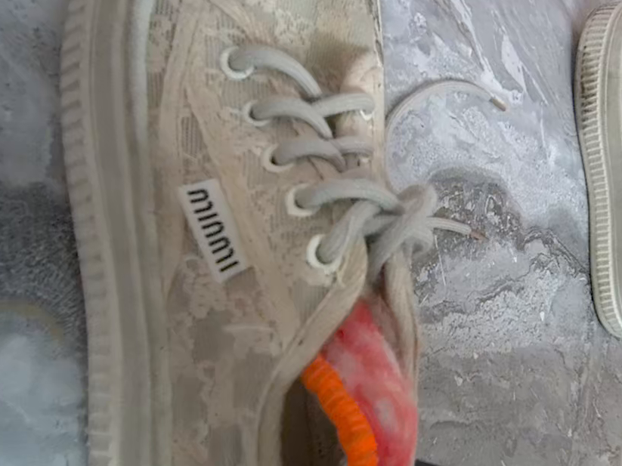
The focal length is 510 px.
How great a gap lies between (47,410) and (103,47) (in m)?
0.097

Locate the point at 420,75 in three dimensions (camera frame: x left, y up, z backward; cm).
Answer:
(-6.0, 7.9, -27.1)

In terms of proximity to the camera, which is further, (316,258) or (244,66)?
(244,66)

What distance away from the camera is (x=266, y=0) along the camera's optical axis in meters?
0.169

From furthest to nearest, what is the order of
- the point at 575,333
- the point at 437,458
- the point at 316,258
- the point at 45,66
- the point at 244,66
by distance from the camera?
the point at 575,333 → the point at 437,458 → the point at 45,66 → the point at 244,66 → the point at 316,258

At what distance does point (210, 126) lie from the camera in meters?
0.155

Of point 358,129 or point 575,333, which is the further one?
point 575,333

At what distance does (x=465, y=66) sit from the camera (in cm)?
29.4

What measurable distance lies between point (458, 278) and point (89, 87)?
0.609ft

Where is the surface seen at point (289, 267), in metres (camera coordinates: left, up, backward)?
(0.004, -0.009, -0.138)

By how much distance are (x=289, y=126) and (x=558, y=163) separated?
0.851ft

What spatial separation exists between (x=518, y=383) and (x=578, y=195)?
0.502 ft

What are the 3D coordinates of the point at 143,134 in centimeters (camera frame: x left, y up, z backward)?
(4.2, 2.4, -15.5)

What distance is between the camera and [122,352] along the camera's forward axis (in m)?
0.154

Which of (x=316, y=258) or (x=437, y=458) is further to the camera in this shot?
(x=437, y=458)

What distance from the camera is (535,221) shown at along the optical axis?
318 mm

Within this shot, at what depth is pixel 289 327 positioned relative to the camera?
0.129 meters

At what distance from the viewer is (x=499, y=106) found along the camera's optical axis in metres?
0.308

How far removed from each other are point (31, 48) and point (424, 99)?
16.7cm

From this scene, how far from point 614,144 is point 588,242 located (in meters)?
0.073

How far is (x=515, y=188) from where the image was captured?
30.9 cm

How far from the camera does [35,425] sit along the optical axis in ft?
0.550

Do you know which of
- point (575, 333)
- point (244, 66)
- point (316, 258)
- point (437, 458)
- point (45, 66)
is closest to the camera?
point (316, 258)
